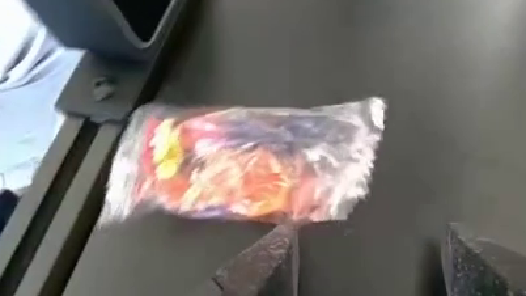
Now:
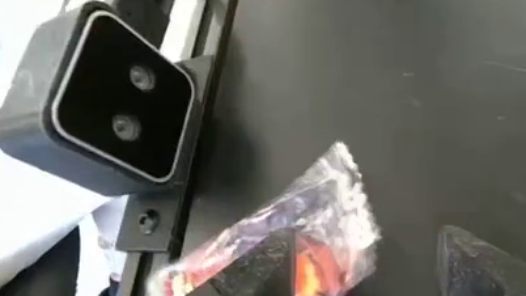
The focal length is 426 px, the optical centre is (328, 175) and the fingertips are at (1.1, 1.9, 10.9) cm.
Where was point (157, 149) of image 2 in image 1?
[146, 11]
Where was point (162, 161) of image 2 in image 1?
[147, 25]
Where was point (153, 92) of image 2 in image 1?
out of view
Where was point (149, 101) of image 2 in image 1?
out of view
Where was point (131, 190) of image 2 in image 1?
[95, 46]
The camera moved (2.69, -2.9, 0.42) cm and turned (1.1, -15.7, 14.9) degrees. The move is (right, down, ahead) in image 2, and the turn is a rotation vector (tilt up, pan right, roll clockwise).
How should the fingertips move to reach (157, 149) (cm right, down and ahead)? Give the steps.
In image 1: (146, 11)
Lens distortion: small
Without the rotation = (146, 11) rotated by (-1.1, 15.7, -14.9) degrees = (241, 67)
Parallax in x = 241 − 157 = 84 px
Pixels from centre = 241 − 328 = -87 px
Depth = (focal length × move right − pixels from centre × move ahead) / parallax = (426 × 2.69 − (-87) × 0.42) / 84 = (1145.94 − (-36.54)) / 84 = 1182.48 / 84 = 14.1 cm
Right of the camera = (x − centre x) × depth / focal length = (157 − 328) × 14.1 / 426 = -5.7 cm
Down from the camera = (y − centre y) × depth / focal length = (149 − 175) × 14.1 / 426 = -0.9 cm
From the fingertips = (right, down, depth) − fingertips = (-5.7, -0.9, 14.1) − (1.1, 1.9, 10.9) = (-6.8, -2.8, 3.2) cm
Would the fingertips close on that exact spot? no
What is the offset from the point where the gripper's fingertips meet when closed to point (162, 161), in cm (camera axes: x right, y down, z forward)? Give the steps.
In image 1: (147, 25)
Lens distortion: small
Without the rotation = (147, 25) rotated by (-1.1, 15.7, -14.9) degrees = (245, 79)
Parallax in x = 245 − 162 = 83 px
Pixels from centre = 245 − 328 = -83 px
Depth = (focal length × move right − pixels from centre × move ahead) / parallax = (426 × 2.69 − (-83) × 0.42) / 83 = (1145.94 − (-34.86)) / 83 = 1180.8 / 83 = 14.2 cm
Right of the camera = (x − centre x) × depth / focal length = (162 − 328) × 14.2 / 426 = -5.5 cm
Down from the camera = (y − centre y) × depth / focal length = (161 − 175) × 14.2 / 426 = -0.5 cm
From the fingertips = (right, down, depth) − fingertips = (-5.5, -0.5, 14.2) − (1.1, 1.9, 10.9) = (-6.6, -2.4, 3.3) cm
Would the fingertips close on that exact spot? no
